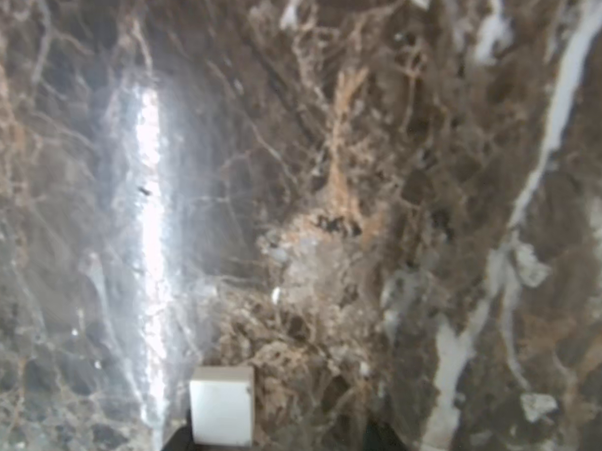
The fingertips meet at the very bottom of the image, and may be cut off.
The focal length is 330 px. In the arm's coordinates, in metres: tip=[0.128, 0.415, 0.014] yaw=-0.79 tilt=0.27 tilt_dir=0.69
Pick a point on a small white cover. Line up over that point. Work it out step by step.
Small white cover: at (221, 404)
Where the gripper would land: (285, 437)
Error right in the picture ≈ -0.018 m
Error up in the picture ≈ 0.011 m
Picture right, in the arm's axes = (cos(yaw), sin(yaw)) = (cos(-0.79), sin(-0.79)) = (0.704, -0.710)
Picture up, in the arm's axes = (-sin(yaw), cos(yaw)) = (0.710, 0.704)
Move = error right × picture right + error up × picture up = -0.018 × (0.704, -0.710) + 0.011 × (0.710, 0.704) = (-0.005, 0.021) m
Goal = tip + move = (0.128, 0.415) + (-0.005, 0.021) = (0.123, 0.436) m
Length of the move = √((-0.005)² + 0.021²) = 0.022 m
Lined up already (within 0.02 m)? 0.022 ≥ 0.02, so no
